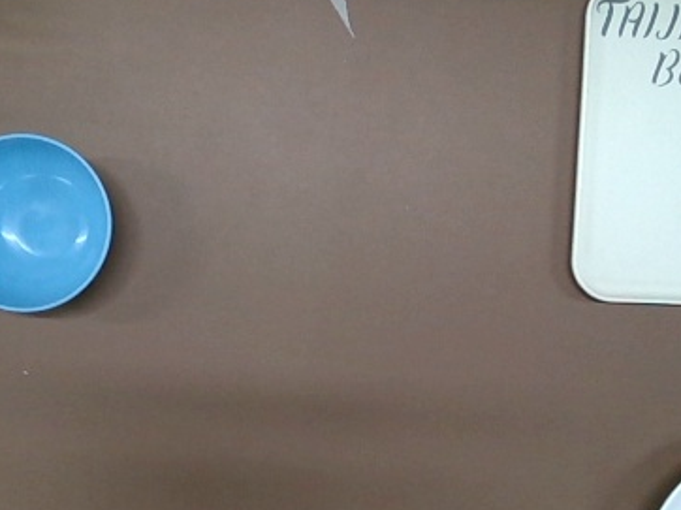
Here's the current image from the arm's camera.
How far back from the lens is pixel x=305, y=347? Measure in millimeters.
=> 602
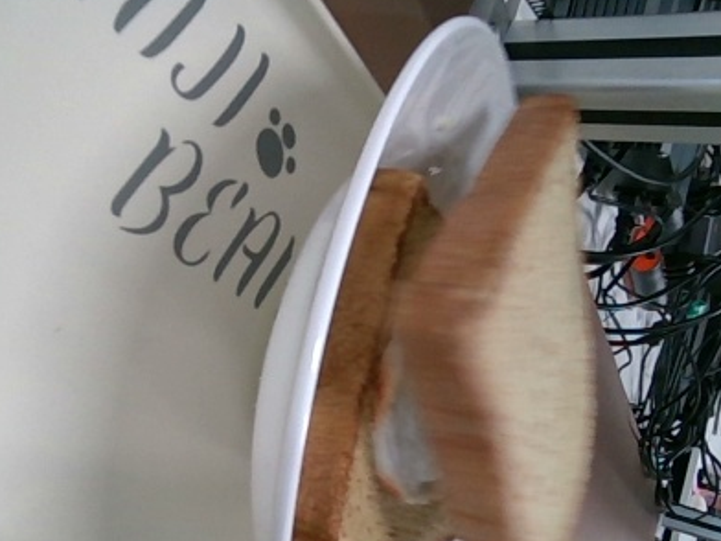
How far back from the lens is pixel x=462, y=186? Measure in millimeters.
=> 221
